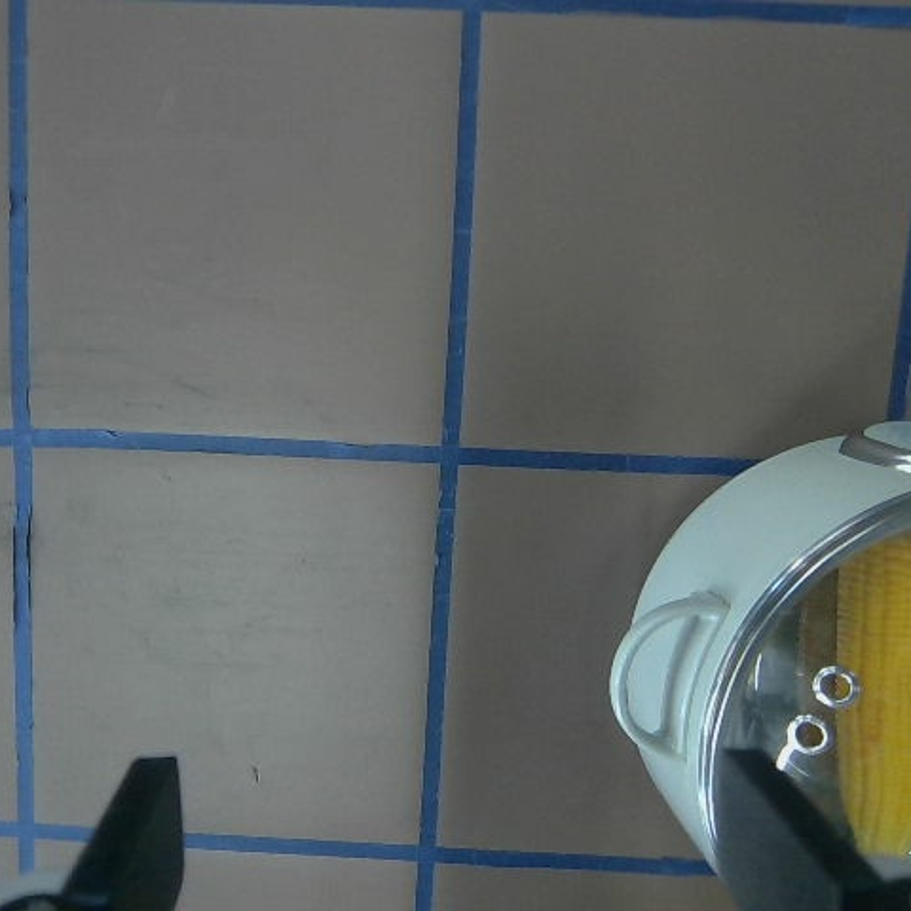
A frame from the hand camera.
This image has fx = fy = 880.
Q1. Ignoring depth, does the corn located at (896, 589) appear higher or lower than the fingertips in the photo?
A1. In the photo, the corn located at (896, 589) appears higher than the fingertips.

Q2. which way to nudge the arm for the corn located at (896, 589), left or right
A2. For alignment with the corn located at (896, 589), the direction of travel is right.

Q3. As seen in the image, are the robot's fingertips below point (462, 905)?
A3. No.

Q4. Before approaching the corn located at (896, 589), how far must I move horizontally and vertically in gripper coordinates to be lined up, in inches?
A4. To line the gripper up with the corn located at (896, 589) in its own frame, it should move 8.7 in to the right and 1.0 in down.

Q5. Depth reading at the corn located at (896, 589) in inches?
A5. The distance between the lens and the corn located at (896, 589) is 15.5 in.

